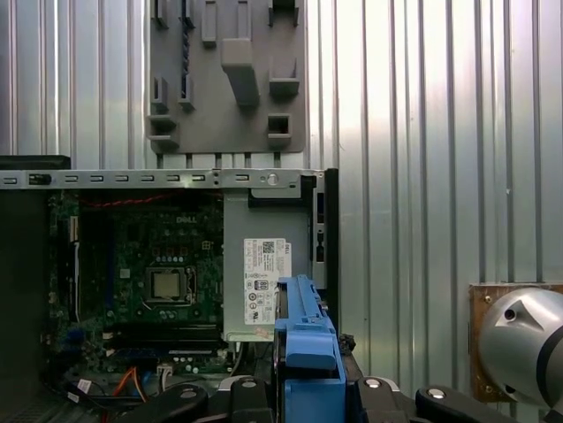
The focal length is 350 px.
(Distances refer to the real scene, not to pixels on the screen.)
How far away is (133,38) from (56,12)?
0.112 m

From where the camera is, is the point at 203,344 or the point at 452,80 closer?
the point at 203,344

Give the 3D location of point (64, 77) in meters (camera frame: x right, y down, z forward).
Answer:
(-0.296, -0.182, 0.473)

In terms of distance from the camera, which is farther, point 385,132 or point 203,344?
point 385,132

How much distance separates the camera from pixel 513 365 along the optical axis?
40.7 centimetres

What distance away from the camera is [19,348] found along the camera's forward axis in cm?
39.2

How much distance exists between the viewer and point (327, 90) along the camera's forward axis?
475 millimetres

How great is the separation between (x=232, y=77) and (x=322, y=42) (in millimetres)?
176

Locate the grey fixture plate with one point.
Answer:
(229, 88)

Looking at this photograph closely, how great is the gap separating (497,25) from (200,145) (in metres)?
0.438

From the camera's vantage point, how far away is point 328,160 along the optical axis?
47.3cm

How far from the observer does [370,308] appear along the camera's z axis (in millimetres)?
470

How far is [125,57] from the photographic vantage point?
0.473 m

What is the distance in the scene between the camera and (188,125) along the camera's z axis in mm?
468

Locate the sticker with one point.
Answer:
(265,278)

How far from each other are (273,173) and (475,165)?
0.322 metres

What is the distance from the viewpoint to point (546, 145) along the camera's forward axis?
1.552 feet

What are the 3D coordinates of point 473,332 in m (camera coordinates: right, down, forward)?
(0.258, 0.162, 0.464)
